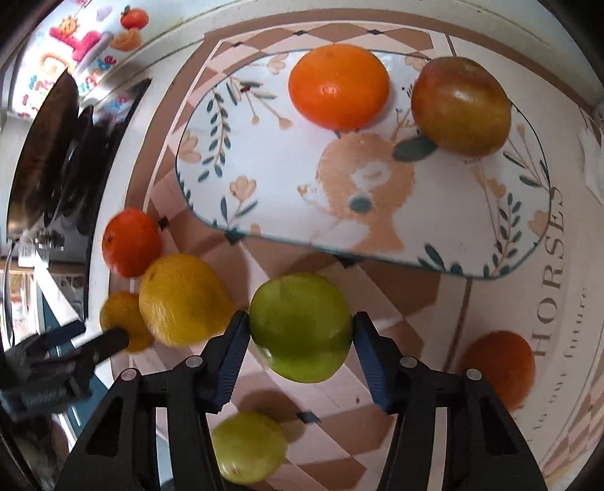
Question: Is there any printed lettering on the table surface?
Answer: Yes, there is.

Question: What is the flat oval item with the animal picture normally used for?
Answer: It is normally used for serving or holding food.

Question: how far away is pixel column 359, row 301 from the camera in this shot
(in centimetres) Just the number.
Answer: 14.0

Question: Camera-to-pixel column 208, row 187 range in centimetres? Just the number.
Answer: 15.5

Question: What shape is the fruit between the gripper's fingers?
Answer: It is round, like a ball.

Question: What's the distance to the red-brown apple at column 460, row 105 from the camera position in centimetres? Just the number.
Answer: 7.7

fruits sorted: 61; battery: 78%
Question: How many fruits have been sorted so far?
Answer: So far, 61 fruits have been sorted.

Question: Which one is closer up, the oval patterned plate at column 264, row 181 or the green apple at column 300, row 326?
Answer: green apple

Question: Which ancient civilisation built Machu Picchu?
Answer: Machu Picchu was built by the Inca.

